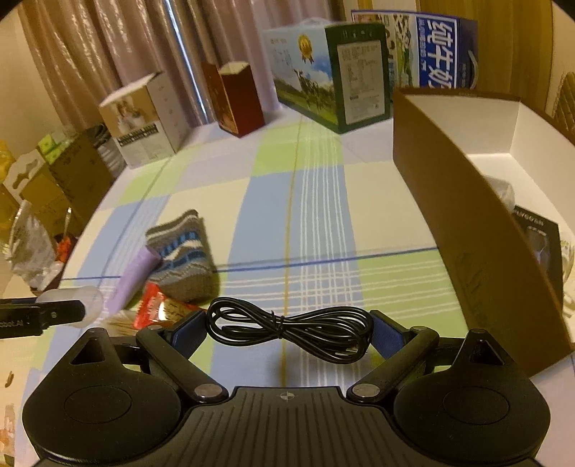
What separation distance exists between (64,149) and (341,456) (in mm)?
1317

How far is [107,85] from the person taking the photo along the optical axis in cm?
103.5

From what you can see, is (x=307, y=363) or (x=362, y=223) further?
(x=362, y=223)

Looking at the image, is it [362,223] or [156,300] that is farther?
[362,223]

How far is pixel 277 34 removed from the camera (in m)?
0.420

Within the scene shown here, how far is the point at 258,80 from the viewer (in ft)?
3.879

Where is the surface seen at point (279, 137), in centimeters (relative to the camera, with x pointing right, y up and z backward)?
(-1.3, 21.0, -48.0)

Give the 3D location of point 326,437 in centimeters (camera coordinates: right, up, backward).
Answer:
(0.8, -3.7, -4.3)

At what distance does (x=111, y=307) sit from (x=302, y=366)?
9.99 inches

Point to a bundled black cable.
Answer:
[289,328]

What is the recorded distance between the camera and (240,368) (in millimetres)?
224

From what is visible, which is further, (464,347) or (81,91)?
(81,91)

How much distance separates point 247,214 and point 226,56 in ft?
3.897

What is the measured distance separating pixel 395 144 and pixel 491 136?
7.20 inches

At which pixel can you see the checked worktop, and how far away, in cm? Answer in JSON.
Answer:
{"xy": [316, 223], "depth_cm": 32.0}

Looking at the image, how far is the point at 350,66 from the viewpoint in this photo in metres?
0.359

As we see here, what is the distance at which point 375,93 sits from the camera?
0.409m

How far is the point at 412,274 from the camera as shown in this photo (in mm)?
250

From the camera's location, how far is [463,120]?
0.991ft
